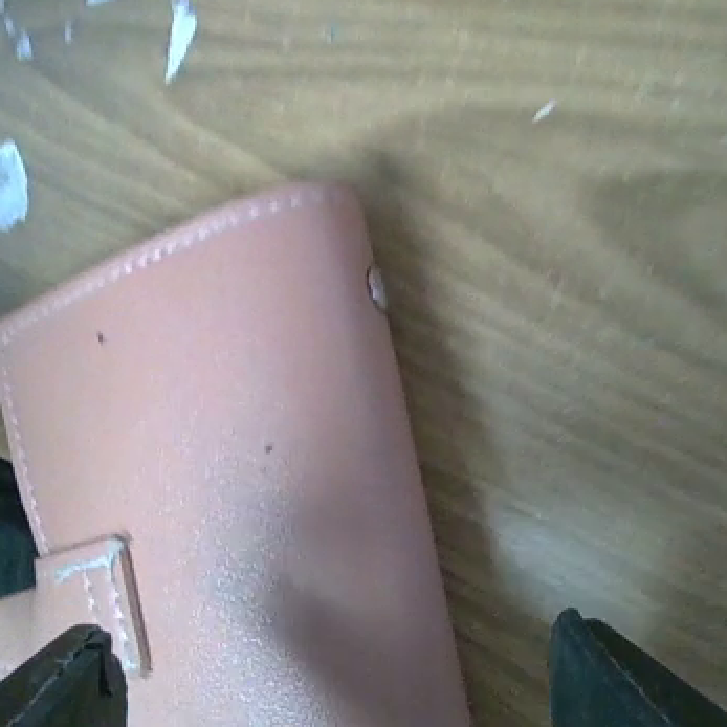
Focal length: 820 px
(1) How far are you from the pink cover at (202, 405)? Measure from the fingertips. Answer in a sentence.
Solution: The pink cover sits 4.2 cm from the gripper's fingertips.
